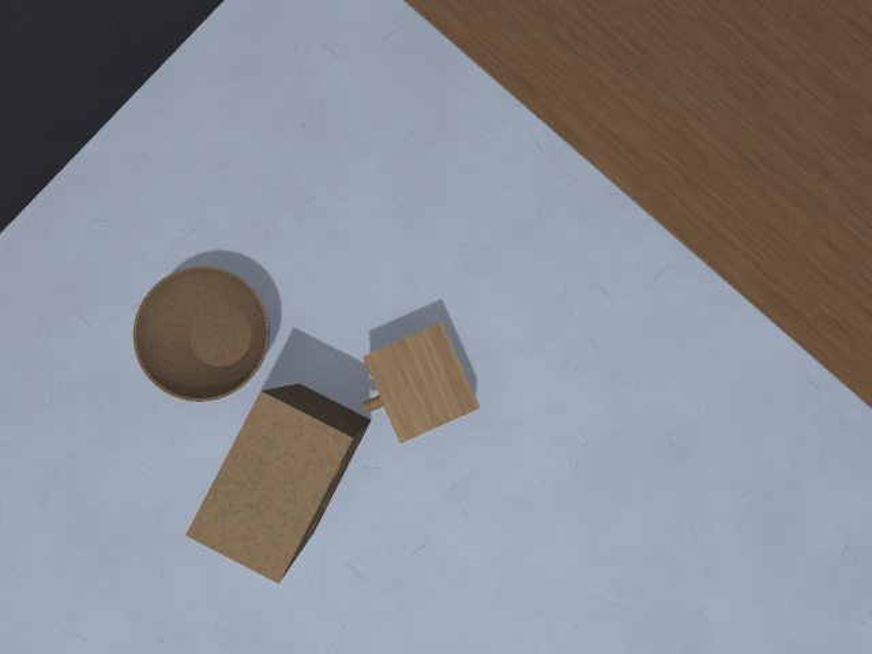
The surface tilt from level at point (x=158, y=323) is 57 deg.
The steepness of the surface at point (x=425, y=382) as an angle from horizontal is 0 deg.
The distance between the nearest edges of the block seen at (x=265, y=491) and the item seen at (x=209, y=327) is 2 cm.
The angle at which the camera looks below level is 87 deg.
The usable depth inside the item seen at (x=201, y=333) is 3 cm.
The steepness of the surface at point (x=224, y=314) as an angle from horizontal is 0 deg.
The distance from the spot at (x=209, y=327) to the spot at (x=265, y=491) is 15 cm.
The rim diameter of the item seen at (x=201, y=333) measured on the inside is 9 cm.
